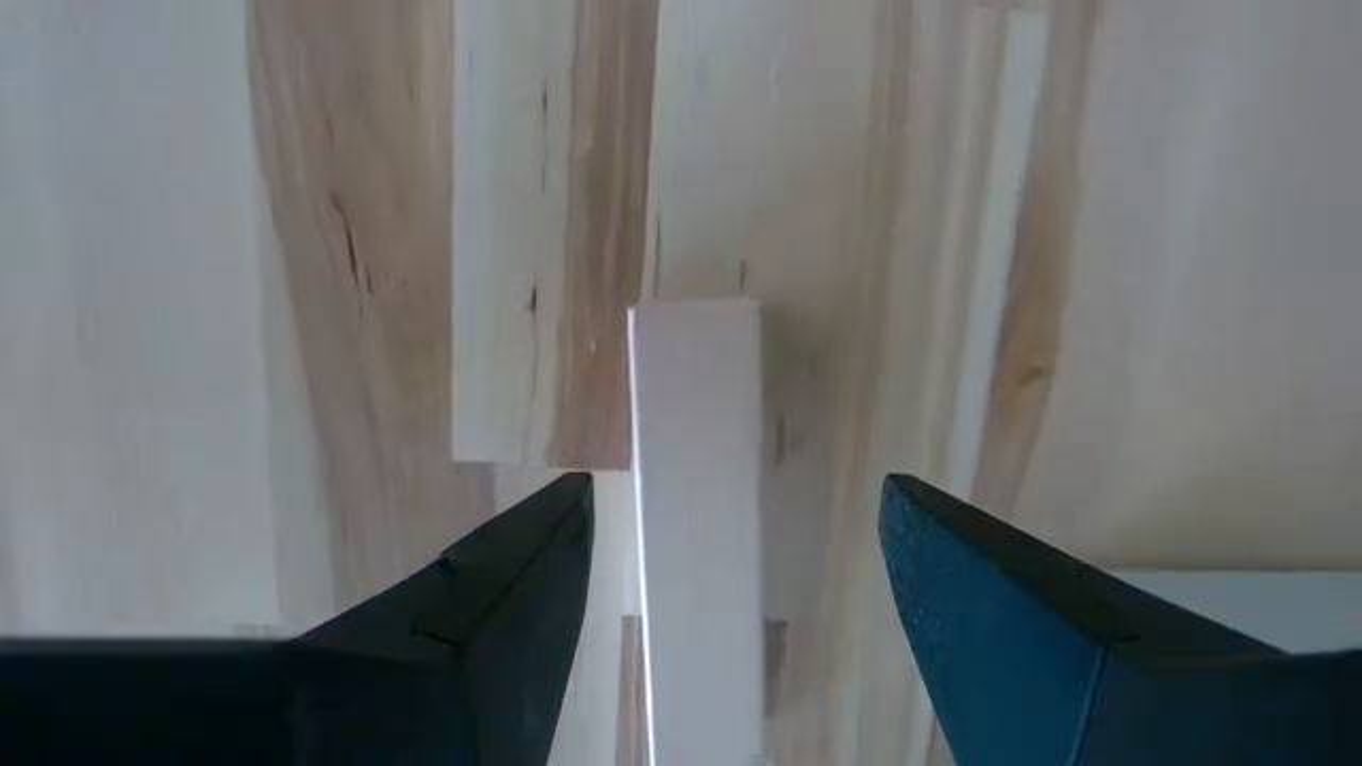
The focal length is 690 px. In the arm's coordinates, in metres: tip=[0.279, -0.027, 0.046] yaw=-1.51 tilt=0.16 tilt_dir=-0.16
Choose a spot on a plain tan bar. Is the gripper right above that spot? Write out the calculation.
Plain tan bar: at (699, 513)
Where the gripper would land: (718, 419)
Error right in the image ≈ -0.006 m
Error up in the image ≈ -0.025 m
Image right, in the arm's axes = (cos(yaw), sin(yaw)) = (cos(-1.51), sin(-1.51)) = (0.061, -0.998)
Image up, in the arm's axes = (-sin(yaw), cos(yaw)) = (0.998, 0.061)
Move = error right * image right + error up * image up = -0.006 * (0.061, -0.998) + (-0.025) * (0.998, 0.061) = (-0.025, 0.004) m
Target = tip + move = (0.279, -0.027) + (-0.025, 0.004) = (0.254, -0.023) m
Distance to move = sqrt((-0.025)^2 + 0.004^2) = 0.025 m
Lined up (within 0.02 m)? 0.025 >= 0.02, so no
